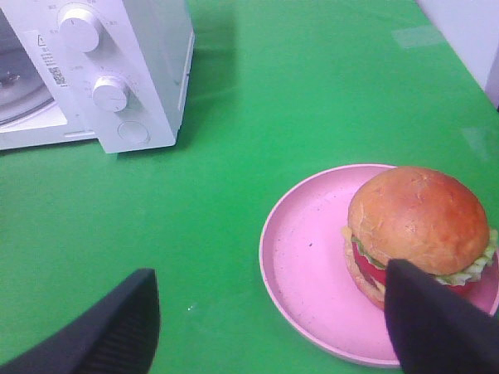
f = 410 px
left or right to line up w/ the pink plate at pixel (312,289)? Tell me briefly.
Pretty sure it's right.
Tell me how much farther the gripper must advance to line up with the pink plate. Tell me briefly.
Around 22.4 cm to go.
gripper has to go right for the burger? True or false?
True
